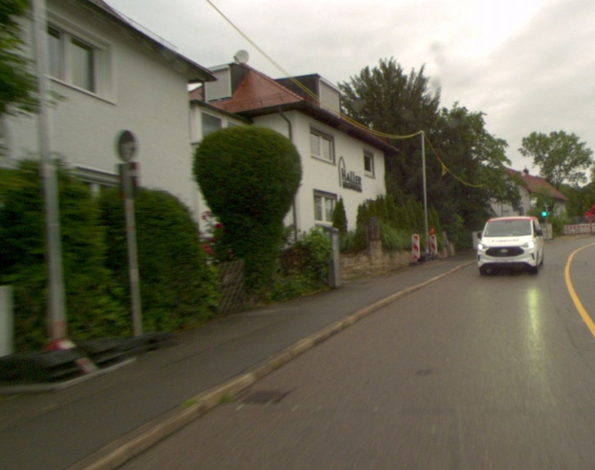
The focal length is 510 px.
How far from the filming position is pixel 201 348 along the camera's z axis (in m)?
8.11

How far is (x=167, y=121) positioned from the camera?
14155mm

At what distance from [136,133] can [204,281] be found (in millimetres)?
4897

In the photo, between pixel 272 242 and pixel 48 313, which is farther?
pixel 272 242

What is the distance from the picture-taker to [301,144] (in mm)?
20661

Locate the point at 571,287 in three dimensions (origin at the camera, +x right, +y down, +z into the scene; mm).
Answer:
(7256, 1421, 12144)

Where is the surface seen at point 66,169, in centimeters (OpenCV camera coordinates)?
(-403, -125, 1144)

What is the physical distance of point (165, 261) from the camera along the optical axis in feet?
29.0

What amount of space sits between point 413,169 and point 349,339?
21.4 m

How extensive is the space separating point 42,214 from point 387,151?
22826 mm

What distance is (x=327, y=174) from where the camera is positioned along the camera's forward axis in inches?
874

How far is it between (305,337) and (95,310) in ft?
8.87

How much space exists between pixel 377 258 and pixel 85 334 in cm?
1226

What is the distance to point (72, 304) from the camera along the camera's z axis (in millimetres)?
7389

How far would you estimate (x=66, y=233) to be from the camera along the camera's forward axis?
7568 mm

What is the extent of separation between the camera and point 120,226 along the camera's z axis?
328 inches

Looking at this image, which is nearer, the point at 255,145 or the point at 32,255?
the point at 32,255

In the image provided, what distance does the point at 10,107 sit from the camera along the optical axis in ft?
23.6

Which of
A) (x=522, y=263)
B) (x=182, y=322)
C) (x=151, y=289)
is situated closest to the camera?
(x=151, y=289)

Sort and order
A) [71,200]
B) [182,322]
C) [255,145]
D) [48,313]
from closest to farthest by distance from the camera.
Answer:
[48,313], [71,200], [182,322], [255,145]

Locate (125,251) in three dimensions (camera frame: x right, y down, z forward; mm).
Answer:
(-2194, 234, 8247)

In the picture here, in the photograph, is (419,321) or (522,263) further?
(522,263)

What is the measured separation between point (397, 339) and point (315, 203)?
13779 millimetres
